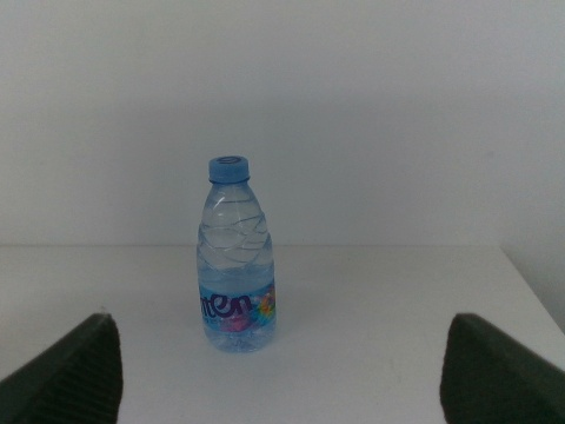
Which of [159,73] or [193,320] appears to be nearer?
[193,320]

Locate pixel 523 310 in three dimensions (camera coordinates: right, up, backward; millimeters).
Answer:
(225, -92, -518)

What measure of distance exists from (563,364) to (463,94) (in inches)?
11.19

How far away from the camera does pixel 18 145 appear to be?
0.63 m

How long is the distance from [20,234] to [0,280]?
0.10 metres

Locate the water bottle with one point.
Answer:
(236, 256)

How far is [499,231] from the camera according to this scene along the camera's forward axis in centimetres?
63.7

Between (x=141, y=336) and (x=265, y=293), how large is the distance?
129 millimetres

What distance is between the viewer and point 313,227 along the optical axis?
2.125 feet

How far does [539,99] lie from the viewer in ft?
1.90

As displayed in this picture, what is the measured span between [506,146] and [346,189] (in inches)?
6.94

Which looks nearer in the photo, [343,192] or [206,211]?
[206,211]

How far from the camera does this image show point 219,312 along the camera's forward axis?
16.99 inches

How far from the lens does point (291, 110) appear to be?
59.4 cm

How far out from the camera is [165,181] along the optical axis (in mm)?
634

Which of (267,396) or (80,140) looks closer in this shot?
(267,396)

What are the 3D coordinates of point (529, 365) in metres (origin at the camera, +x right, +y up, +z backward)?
(0.042, -0.026, -0.094)

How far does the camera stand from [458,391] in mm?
113
